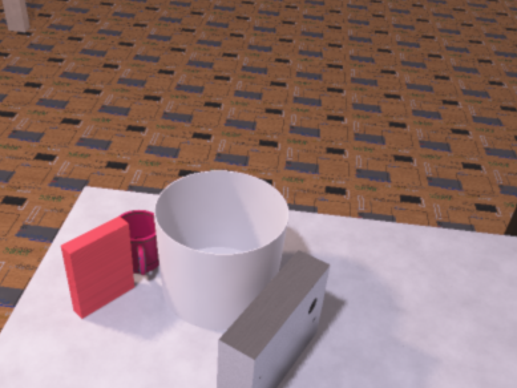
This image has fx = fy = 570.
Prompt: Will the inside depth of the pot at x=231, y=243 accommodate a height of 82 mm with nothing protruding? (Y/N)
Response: Y

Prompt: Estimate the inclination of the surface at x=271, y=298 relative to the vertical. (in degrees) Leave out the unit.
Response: 90

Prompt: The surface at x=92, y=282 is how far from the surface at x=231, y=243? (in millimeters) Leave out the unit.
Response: 253

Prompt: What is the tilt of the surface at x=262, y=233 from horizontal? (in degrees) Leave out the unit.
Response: 88

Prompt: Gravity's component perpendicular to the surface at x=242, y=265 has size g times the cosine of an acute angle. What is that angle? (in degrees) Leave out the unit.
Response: 88

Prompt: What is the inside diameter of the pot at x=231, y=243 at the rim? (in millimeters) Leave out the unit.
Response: 189

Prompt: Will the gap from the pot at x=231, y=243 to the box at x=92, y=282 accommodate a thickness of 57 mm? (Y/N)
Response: N

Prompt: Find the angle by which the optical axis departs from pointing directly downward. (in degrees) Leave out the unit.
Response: 53

